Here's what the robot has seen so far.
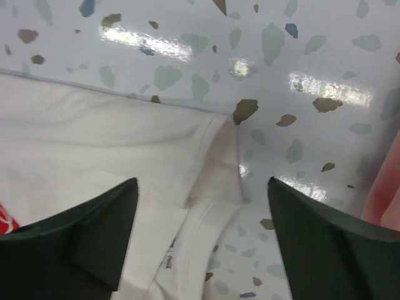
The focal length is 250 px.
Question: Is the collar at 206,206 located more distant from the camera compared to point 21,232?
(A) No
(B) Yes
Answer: (B)

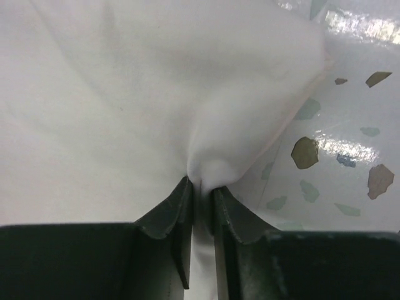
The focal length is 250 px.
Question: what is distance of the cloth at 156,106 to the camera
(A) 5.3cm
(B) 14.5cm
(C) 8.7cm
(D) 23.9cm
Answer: (B)

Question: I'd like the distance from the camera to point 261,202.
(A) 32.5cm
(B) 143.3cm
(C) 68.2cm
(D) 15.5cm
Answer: (D)

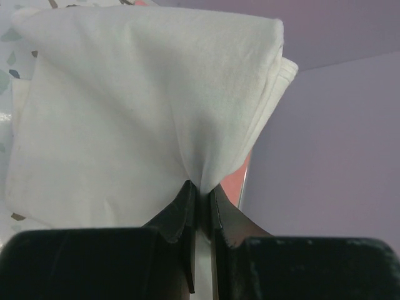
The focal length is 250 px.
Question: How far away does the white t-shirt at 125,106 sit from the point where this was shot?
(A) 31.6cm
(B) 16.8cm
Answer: (B)

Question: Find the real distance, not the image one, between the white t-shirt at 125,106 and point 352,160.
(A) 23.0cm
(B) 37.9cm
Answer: (B)

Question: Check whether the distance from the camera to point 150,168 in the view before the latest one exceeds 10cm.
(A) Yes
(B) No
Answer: (A)

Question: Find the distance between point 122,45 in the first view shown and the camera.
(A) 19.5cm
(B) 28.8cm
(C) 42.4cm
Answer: (A)

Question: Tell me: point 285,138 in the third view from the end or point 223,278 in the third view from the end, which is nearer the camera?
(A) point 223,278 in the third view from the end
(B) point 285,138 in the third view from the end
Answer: (B)

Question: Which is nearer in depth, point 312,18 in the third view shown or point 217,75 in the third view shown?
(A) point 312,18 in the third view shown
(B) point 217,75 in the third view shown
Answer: (B)

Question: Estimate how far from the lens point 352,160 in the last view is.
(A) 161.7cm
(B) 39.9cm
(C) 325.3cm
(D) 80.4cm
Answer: (B)

